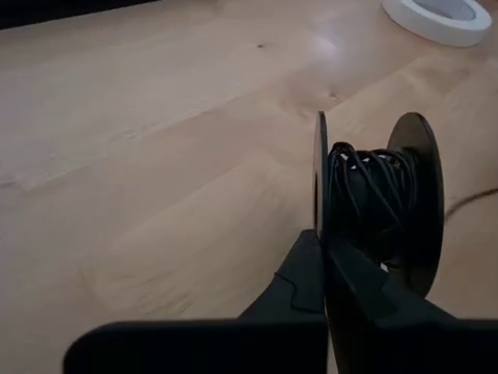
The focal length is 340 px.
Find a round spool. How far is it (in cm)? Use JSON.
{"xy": [450, 22], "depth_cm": 32.3}
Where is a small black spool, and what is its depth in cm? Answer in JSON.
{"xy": [418, 248], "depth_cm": 11.8}
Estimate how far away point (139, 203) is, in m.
0.154
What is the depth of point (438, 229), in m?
0.111
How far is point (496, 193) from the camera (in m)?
0.211
